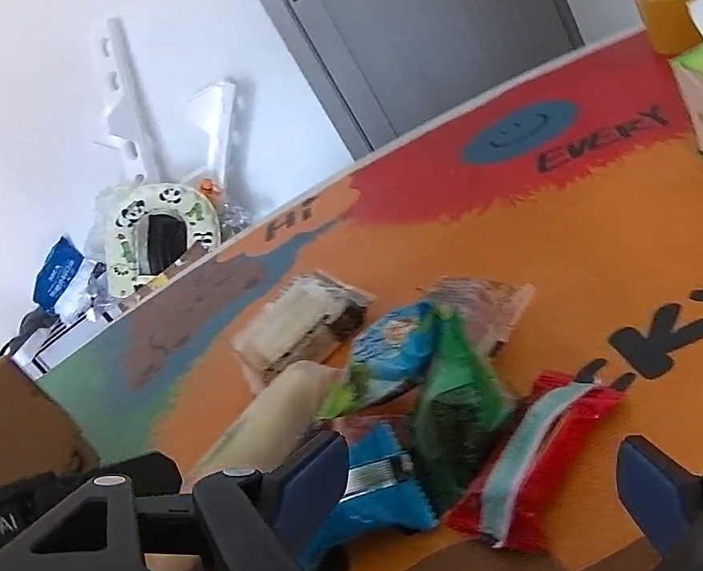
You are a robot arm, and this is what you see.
Q: Note to self: check how much farther pixel column 395, row 533 is from the camera than pixel column 574, row 506. Give it in cm.
A: ~3.4 cm
Q: Camera-to-pixel column 272, row 7 range, in cm?
A: ~175.1 cm
Q: Give me the range from the camera to pixel column 200, row 358. Give it in cm.
A: ~42.4 cm
Q: Is it more than 10 cm from the camera to pixel column 686, row 241?
A: yes
